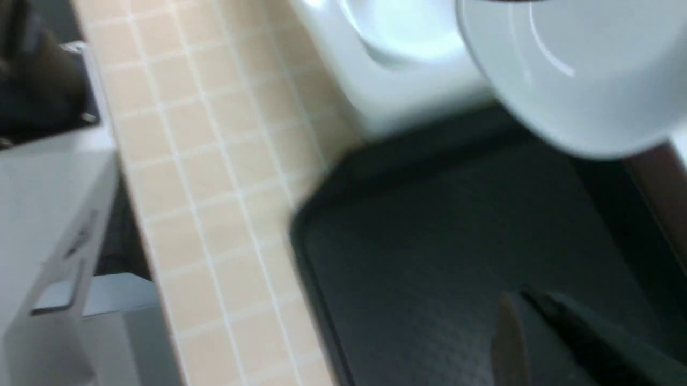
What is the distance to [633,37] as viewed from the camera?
8.45 inches

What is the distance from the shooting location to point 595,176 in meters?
0.440

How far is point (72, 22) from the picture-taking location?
1.497 feet

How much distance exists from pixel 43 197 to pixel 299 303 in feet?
0.795

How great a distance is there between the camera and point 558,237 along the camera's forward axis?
0.425 m

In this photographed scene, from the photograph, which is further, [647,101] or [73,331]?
[73,331]

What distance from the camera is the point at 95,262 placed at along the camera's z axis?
52.1cm

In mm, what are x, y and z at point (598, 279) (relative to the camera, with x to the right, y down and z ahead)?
(208, 66, 417)

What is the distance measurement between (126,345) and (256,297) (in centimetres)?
34.7

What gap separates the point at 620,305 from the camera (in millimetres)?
412

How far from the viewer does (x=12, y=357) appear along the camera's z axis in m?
0.434

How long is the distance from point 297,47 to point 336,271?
0.712 ft

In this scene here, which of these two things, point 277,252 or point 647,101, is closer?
point 647,101

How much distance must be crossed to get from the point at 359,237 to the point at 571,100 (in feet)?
0.758

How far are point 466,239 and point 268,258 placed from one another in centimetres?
17.0

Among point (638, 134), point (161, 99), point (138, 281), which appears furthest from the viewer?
point (138, 281)

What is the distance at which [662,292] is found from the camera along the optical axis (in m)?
0.416

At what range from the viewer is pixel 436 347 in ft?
1.280

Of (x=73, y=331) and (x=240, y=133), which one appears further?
(x=73, y=331)

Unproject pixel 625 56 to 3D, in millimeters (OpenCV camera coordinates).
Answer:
(120, -64, 216)

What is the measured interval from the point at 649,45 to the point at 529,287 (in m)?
0.242

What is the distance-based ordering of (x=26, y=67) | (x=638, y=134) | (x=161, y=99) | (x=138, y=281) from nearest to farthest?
(x=638, y=134)
(x=26, y=67)
(x=161, y=99)
(x=138, y=281)

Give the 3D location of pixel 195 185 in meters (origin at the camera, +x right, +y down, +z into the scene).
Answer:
(-0.135, -0.014, 0.418)
